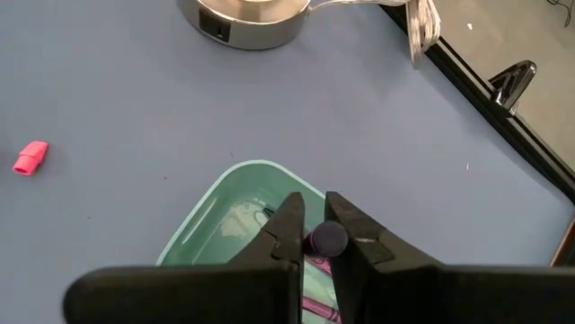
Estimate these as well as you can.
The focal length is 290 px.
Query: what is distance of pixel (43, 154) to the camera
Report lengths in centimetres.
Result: 20.1 cm
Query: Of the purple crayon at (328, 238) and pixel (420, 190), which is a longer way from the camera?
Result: Pixel (420, 190)
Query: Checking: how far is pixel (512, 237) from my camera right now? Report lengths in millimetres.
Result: 283 mm
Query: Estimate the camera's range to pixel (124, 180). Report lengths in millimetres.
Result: 212 mm
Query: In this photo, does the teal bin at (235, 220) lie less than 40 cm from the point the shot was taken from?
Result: Yes
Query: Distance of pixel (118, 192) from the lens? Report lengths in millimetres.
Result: 209 mm
